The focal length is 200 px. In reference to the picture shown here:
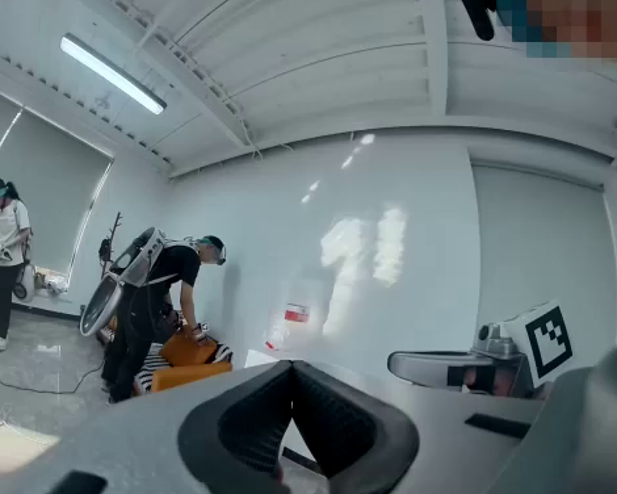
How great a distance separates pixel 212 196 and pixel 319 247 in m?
1.733

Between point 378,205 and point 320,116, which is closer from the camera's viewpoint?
point 378,205

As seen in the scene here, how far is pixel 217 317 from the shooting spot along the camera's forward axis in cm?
168.6

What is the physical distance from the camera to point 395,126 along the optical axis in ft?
5.045

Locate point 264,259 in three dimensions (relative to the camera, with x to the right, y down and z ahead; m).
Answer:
(-0.385, 0.107, 1.692)

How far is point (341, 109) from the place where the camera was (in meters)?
1.663

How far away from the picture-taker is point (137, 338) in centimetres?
94.9

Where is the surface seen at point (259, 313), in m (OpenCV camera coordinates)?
(-0.402, 0.546, 1.529)

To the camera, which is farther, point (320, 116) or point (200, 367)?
point (320, 116)

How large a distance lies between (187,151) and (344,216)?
105.49 inches

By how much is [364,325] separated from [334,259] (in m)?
0.508

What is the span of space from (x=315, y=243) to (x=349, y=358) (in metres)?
0.865

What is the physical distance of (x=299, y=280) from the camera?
1.213 metres

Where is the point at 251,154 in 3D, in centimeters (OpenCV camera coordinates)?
(-70.3, -119.0, 233.9)

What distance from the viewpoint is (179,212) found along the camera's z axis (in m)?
2.661

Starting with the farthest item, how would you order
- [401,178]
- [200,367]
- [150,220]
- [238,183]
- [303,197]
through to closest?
1. [150,220]
2. [238,183]
3. [303,197]
4. [401,178]
5. [200,367]

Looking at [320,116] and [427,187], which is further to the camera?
[320,116]

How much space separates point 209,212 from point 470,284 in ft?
8.708

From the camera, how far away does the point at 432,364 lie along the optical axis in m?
0.149

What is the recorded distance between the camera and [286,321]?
3.669 ft

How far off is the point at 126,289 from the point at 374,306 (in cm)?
162.1

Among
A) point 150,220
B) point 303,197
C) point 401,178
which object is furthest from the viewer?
point 150,220

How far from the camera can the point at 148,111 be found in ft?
5.750
